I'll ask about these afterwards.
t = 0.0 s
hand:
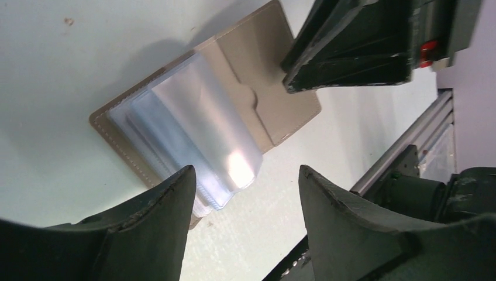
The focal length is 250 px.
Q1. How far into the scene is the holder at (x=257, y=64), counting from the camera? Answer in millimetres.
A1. ~194 millimeters

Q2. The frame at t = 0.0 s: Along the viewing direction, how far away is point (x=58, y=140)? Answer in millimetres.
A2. ~139 millimeters

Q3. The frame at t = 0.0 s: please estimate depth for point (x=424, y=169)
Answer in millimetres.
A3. ~455 millimeters

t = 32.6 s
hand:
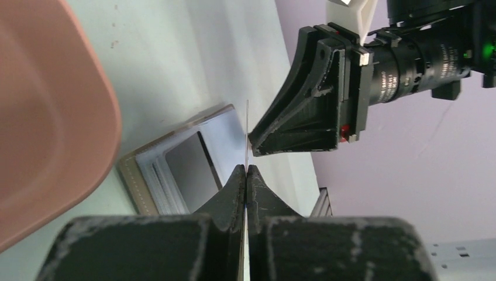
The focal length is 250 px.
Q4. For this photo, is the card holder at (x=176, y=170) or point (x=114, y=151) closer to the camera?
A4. point (x=114, y=151)

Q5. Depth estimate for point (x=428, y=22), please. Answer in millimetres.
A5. ~212 millimeters

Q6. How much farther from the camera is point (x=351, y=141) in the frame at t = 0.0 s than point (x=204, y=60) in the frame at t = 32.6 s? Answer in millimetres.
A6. 49 millimeters

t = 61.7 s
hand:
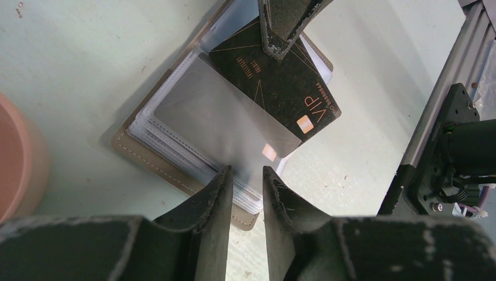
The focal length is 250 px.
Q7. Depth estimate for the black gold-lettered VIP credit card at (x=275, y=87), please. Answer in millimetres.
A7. ~165 millimeters

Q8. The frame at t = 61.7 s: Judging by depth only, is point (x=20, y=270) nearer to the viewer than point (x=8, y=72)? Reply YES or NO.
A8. YES

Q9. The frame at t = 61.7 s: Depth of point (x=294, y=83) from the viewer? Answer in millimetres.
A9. ~165 millimeters

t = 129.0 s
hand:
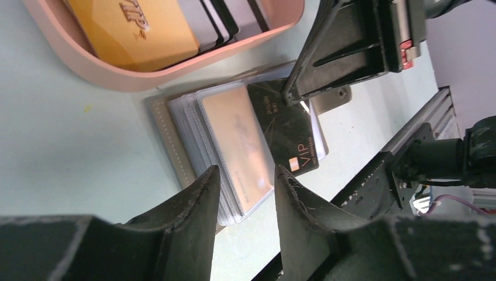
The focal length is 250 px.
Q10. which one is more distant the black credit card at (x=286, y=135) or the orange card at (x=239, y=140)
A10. the black credit card

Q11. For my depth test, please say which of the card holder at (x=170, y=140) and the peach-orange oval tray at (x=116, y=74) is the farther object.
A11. the card holder

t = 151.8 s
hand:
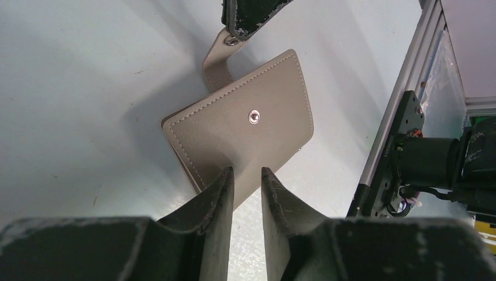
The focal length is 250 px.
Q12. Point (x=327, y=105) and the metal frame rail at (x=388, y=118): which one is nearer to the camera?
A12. point (x=327, y=105)

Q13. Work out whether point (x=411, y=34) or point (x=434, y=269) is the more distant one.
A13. point (x=411, y=34)

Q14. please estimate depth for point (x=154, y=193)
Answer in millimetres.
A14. ~148 millimeters

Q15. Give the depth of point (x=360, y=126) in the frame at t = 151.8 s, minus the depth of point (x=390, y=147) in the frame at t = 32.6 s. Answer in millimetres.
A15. -307 millimeters

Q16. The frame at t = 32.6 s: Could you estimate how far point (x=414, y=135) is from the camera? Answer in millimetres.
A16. ~575 millimeters

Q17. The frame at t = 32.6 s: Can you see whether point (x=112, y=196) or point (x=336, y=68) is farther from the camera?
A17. point (x=336, y=68)

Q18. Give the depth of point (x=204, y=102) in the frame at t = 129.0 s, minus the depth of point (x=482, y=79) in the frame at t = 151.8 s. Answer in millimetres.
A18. -348 millimeters

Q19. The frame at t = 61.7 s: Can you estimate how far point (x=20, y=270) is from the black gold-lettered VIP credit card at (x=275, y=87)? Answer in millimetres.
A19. ~151 millimeters

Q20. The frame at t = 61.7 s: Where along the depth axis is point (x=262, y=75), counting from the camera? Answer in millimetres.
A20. ~162 millimeters

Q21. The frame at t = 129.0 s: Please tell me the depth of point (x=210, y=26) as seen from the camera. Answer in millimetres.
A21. ~169 millimeters

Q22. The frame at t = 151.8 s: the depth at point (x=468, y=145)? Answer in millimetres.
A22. ~278 millimeters

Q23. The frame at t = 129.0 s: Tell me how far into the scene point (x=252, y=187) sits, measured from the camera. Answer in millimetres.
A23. ~186 millimeters

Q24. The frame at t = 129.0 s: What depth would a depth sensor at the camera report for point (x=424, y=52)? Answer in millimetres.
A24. ~529 millimeters

